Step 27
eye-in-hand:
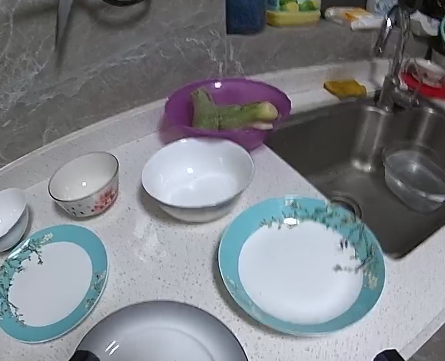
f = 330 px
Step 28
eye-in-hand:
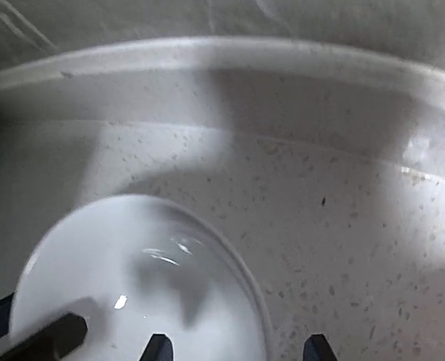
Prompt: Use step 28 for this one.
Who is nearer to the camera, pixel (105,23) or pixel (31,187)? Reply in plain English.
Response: In the comparison between pixel (105,23) and pixel (31,187), the closer to the camera is pixel (105,23).

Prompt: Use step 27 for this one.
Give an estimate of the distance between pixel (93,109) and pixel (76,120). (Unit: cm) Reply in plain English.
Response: The 3D distance between pixel (93,109) and pixel (76,120) comes to 3.6 cm.

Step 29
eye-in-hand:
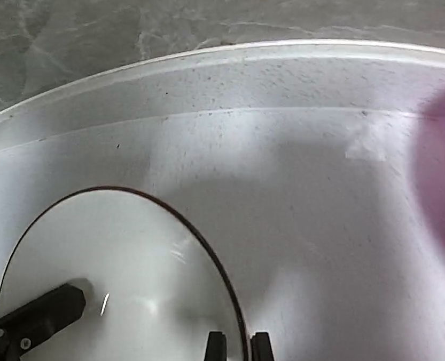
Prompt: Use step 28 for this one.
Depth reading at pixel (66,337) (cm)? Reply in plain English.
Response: From the look of it, pixel (66,337) is 12.5 cm from the camera.

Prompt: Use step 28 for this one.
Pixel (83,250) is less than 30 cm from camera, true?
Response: Yep.

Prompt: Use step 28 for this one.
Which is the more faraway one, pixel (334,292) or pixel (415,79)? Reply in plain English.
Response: Of pixel (334,292) and pixel (415,79), the one sitting further away is pixel (334,292).

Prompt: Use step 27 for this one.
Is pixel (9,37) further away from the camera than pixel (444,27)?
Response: Nope.

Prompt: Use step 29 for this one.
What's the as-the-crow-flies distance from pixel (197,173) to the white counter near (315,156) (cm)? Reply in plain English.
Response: From pixel (197,173) to the white counter near (315,156) it is 9.0 cm.

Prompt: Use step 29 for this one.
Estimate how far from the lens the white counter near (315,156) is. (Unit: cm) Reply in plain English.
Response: The estimated depth of the white counter near (315,156) from the camera is 23.1 cm.

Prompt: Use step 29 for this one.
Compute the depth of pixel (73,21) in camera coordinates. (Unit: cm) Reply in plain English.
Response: The distance between the lens and pixel (73,21) is 21.5 cm.

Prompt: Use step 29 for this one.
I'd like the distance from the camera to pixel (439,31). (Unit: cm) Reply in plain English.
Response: Relative to the camera, pixel (439,31) sits at a depth of 15.9 cm.

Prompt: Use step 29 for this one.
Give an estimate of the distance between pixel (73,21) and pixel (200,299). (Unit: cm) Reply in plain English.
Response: Pixel (73,21) and pixel (200,299) are 22.2 cm apart.

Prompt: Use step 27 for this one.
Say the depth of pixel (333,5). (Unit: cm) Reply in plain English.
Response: From the look of it, pixel (333,5) is 80.1 cm from the camera.

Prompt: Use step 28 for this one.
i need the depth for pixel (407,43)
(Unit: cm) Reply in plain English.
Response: The z-distance from the camera to pixel (407,43) is 11.6 cm.

